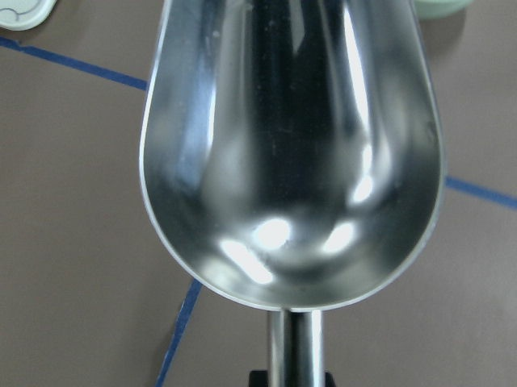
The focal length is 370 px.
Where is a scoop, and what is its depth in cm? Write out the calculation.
Pixel: (292, 151)
Opposite edges: (144, 193), (440, 193)
Apparent size = 440 - 144 = 296 px
Actual size ≈ 10.5 cm
Distance from the camera = focal length * actual size / apparent size = 370 * 10.5 / 296 = 13.1 cm
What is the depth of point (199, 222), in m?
0.14
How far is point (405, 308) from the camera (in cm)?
31.1
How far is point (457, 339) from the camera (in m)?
0.30
